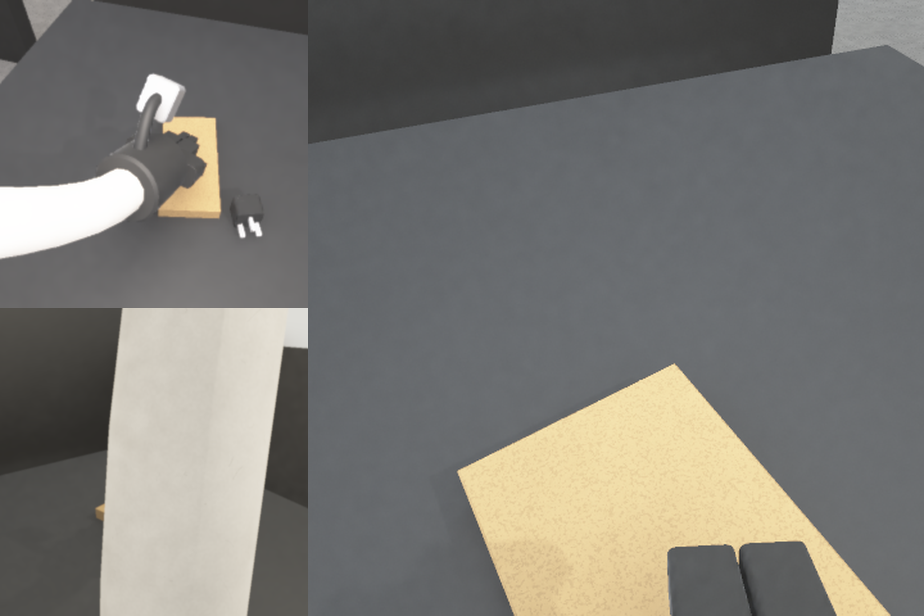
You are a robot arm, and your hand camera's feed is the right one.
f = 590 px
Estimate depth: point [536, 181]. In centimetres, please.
37.5 cm.
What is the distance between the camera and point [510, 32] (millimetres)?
524 mm.
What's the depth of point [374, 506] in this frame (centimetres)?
21.7 cm.
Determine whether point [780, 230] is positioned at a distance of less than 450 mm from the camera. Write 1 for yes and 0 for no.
1
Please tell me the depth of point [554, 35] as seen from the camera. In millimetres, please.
533 mm.
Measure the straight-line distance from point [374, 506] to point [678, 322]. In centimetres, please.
14.2 cm.
